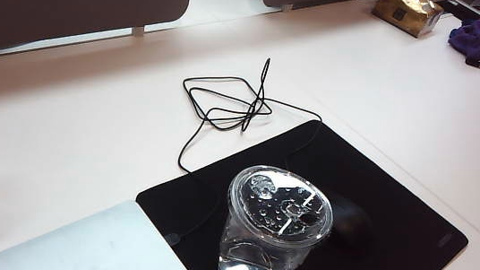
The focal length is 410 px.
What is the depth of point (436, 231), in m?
0.557
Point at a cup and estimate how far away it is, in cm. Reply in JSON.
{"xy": [279, 219], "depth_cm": 35.8}
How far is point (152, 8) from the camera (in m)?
0.728
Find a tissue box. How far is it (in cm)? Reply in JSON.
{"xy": [405, 6], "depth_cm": 99.5}
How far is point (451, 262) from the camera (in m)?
0.527
